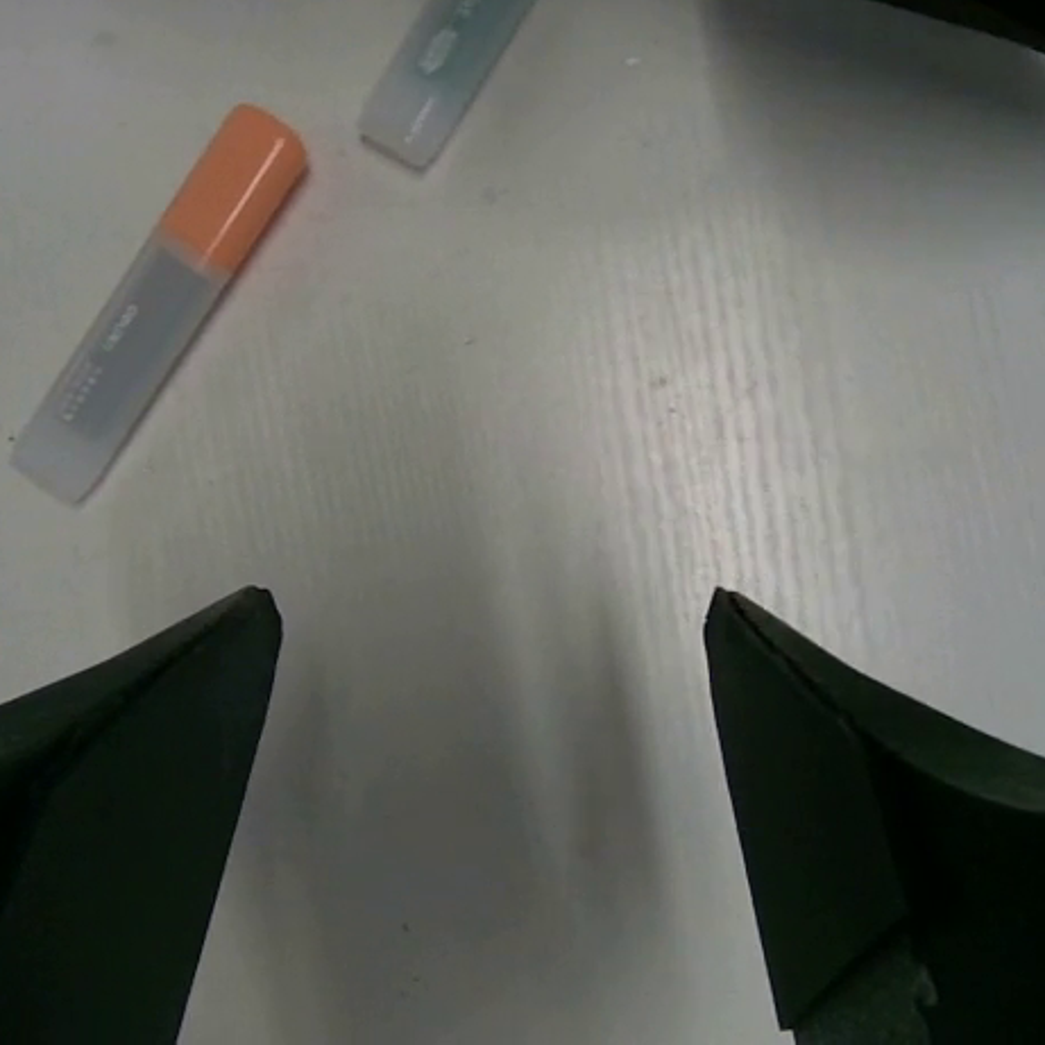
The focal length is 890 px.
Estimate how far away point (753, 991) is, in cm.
23.6
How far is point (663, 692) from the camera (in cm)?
24.0
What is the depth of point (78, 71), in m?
0.255
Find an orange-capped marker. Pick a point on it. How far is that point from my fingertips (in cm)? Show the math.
Where the fingertips would meet: at (491, 613), depth ≈ 14.9 cm
Orange-capped marker: at (248, 171), depth ≈ 23.4 cm
Ahead = object depth - fingertip depth = 23.4 - 14.9 = 8.5 cm
Right of the fingertips ≈ -6.8 cm
Down from the fingertips ≈ -10.8 cm
Total distance = sqrt(ahead^2 + right^2 + down^2) = sqrt(8.5^2 + (-6.8)^2 + (-10.8)^2) = 15.3 cm
